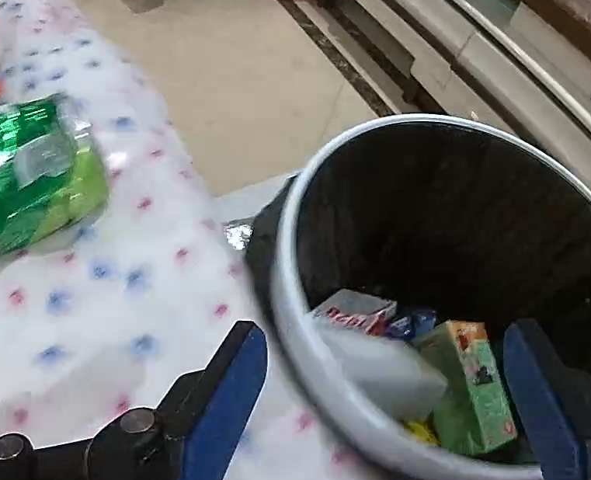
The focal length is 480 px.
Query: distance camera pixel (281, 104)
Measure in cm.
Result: 103.2
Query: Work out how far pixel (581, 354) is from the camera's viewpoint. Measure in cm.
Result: 24.1
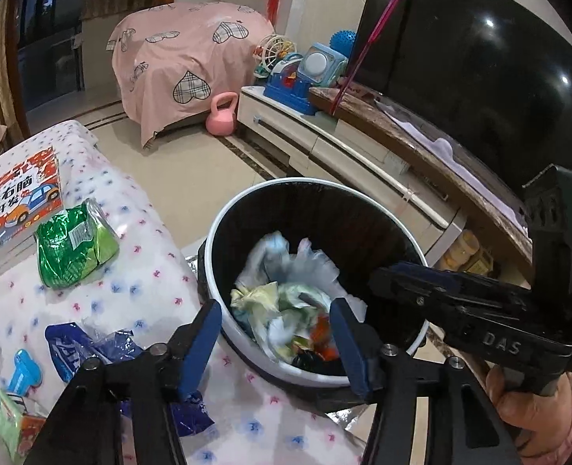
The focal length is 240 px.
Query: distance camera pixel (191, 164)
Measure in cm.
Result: 108.7
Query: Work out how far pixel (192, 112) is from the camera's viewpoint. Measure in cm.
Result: 114.3
